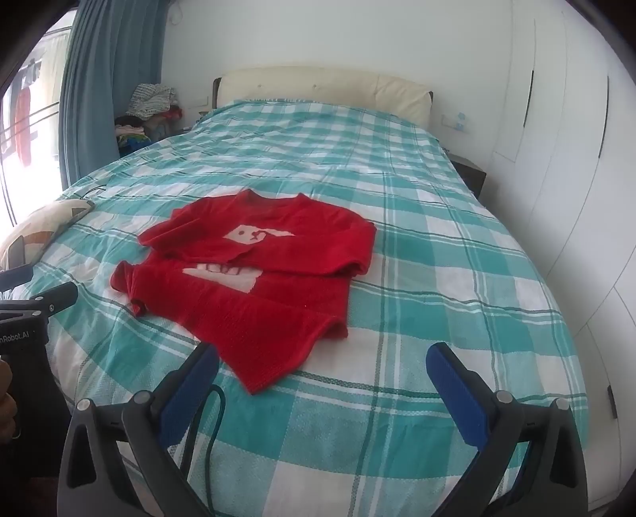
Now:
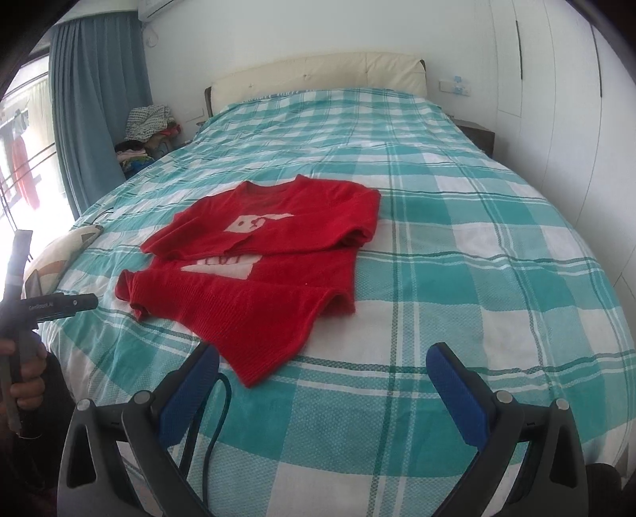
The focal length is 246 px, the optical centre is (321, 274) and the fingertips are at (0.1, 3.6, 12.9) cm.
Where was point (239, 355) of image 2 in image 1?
[244, 365]
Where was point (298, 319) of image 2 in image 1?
[299, 339]
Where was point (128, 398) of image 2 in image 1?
[128, 397]
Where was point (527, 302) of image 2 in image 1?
[491, 344]
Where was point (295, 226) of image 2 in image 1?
[295, 247]
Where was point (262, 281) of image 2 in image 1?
[265, 298]
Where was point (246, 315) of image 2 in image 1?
[251, 328]
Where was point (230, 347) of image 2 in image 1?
[235, 356]
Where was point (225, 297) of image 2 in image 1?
[231, 309]
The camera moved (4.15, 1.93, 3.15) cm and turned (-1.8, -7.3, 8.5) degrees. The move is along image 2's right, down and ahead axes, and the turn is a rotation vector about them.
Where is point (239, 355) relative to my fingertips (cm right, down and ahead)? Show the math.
Match in image 1: (244, 365)
Lens distortion: small
With the camera's turn undone = (244, 365) rotated by (1.8, 7.3, -8.5) degrees = (291, 362)
Parallax in x = 291 − 239 = 52 px
Pixels from centre = 291 − 321 = -30 px
Depth = (focal length × move right − pixels from centre × move ahead) ÷ parallax = (246 × 4.15 − (-30) × 3.15) ÷ 52 = (1020.9 − (-94.5)) ÷ 52 = 1115.4 ÷ 52 = 21.5 cm
Right of the camera ≈ -7.8 cm
Down from the camera ≈ 7.7 cm
From the fingertips = (right, down, depth) − fingertips = (-7.8, 7.7, 21.5) − (0.1, 3.6, 12.9) = (-7.9, 4.1, 8.6) cm
Between the fingers? no
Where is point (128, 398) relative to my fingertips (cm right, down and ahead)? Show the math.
Match in image 1: (128, 397)
Lens distortion: too large to triangulate
Depth ≈ 17.7 cm
Right of the camera ≈ -20.7 cm
Down from the camera ≈ 13.4 cm
From the fingertips = (right, down, depth) − fingertips = (-20.7, 13.4, 17.7) − (0.1, 3.6, 12.9) = (-20.8, 9.8, 4.8) cm
Between the fingers? no
